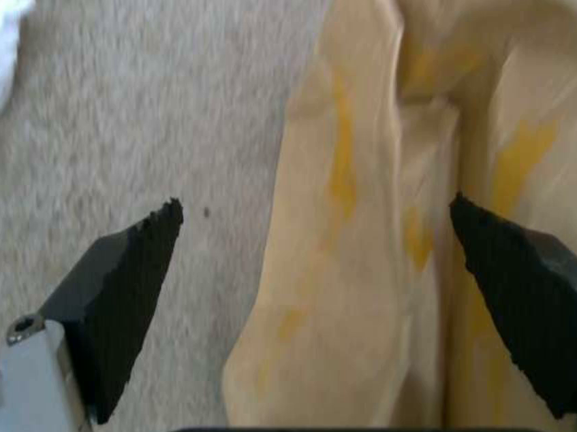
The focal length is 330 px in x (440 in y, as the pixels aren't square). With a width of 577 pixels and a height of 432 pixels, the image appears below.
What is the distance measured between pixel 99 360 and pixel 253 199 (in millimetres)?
114

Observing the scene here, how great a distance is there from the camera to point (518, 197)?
0.118 metres

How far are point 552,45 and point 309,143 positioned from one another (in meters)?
0.098

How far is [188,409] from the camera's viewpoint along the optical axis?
0.161 meters

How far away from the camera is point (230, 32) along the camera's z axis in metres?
0.198

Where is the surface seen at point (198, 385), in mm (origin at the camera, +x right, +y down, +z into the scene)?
(-44, 62, 163)

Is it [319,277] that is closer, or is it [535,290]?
[535,290]

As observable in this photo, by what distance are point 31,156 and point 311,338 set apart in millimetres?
168

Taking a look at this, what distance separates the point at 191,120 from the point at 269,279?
3.24 inches

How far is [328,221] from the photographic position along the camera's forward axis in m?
0.144

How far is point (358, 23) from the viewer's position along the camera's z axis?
0.430 ft

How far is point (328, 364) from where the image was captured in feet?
0.417

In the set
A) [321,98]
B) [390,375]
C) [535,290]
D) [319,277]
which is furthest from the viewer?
[321,98]

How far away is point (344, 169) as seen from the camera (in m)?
0.139

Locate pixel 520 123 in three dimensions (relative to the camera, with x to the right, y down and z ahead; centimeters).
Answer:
(8.5, -2.5, 12.0)

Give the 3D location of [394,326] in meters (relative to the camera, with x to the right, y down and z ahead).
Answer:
(0.038, 0.030, 0.120)

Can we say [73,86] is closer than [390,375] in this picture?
No

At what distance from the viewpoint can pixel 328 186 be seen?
0.147 m

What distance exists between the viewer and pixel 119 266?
0.084m

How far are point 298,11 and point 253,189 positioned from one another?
0.090m

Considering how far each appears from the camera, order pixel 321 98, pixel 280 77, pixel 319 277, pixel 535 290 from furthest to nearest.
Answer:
pixel 280 77, pixel 321 98, pixel 319 277, pixel 535 290

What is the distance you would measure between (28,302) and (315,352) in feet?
0.479

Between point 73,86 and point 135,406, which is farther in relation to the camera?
point 73,86
